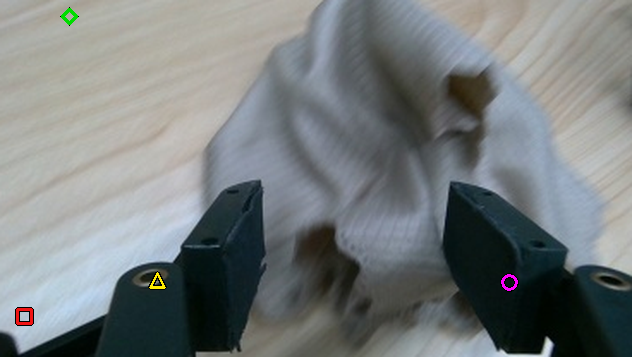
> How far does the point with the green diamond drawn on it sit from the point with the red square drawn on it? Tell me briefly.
Just about 12.4 cm.
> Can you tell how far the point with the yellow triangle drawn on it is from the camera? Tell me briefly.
Depth: 6.4 cm.
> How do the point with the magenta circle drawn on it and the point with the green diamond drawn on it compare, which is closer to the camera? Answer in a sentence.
I'd say the point with the magenta circle drawn on it.
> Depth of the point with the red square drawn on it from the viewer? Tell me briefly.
9.8 cm, roughly.
